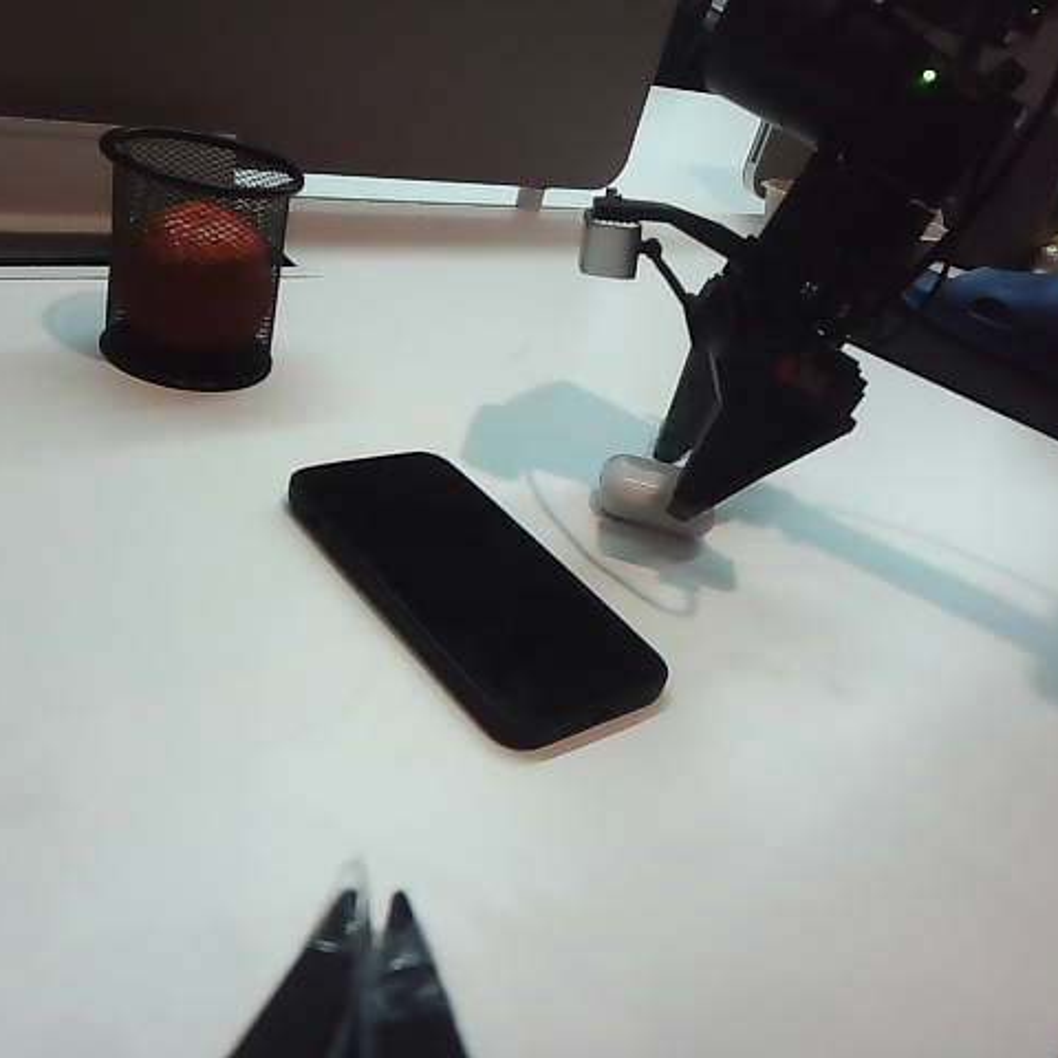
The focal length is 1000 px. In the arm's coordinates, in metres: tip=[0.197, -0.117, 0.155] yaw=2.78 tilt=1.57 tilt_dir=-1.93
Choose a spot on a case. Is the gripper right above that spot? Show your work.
Case: pixel (638, 488)
Spot straight below the gripper: below the picture
Gap right in the picture ≈ 0.102 m
Gap up in the picture ≈ 0.344 m
Picture right, in the arm's axes = (cos(yaw), sin(yaw)) = (cos(2.78), sin(2.78)) = (-0.935, 0.354)
Picture up, in the arm's axes = (-sin(yaw), cos(yaw)) = (-0.354, -0.935)
Move = gap right · picture right + gap up · picture up = 0.102 · (-0.935, 0.354) + 0.344 · (-0.354, -0.935) = (-0.217, -0.286) m
New position = tip + move = (0.197, -0.117) + (-0.217, -0.286) = (-0.020, -0.403) m
Length of the move = √((-0.217)² + (-0.286)²) = 0.359 m
Lined up (within 0.02 m)? 0.359 ≥ 0.02, so no
